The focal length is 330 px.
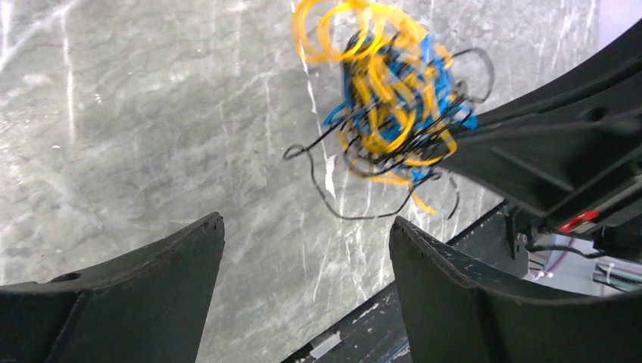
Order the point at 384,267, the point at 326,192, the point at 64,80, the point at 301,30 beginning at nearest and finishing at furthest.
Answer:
1. the point at 64,80
2. the point at 301,30
3. the point at 326,192
4. the point at 384,267

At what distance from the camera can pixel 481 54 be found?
347 mm

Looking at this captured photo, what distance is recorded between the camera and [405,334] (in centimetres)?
32.2

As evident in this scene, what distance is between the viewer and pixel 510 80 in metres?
0.39

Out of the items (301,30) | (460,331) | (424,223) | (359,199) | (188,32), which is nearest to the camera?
(460,331)

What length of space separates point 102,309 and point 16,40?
14.5 centimetres

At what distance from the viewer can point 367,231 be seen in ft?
0.91

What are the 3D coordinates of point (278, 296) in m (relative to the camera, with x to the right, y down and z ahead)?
(-0.030, 0.081, 0.234)

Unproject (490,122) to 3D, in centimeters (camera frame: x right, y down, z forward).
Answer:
(9.3, -3.4, 17.7)

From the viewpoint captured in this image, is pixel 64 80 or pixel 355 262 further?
pixel 355 262

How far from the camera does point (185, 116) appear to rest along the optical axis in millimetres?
184

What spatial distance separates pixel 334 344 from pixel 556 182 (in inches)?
7.92

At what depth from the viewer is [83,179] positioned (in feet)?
0.53

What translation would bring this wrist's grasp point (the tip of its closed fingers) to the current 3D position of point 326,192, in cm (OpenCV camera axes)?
(1.1, -1.1, 9.9)

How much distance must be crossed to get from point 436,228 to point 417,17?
0.20 meters

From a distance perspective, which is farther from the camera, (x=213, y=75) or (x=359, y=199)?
(x=359, y=199)

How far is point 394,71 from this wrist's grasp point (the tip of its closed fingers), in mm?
80

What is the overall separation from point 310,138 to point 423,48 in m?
0.10

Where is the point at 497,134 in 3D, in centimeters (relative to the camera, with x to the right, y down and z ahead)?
(9.2, -2.6, 17.0)

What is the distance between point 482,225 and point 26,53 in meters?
0.42

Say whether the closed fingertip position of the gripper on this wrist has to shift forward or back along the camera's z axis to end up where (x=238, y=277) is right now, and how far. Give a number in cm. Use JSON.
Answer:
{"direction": "forward", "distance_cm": 6.5}

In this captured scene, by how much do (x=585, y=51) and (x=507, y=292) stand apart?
637 mm

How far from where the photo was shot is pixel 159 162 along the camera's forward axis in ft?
0.59

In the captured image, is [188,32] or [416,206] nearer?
[188,32]

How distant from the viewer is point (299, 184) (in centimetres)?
23.3

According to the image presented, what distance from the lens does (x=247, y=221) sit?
0.21 metres

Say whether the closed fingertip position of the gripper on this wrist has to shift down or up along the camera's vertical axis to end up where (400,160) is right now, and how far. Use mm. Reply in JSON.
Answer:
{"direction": "up", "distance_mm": 29}
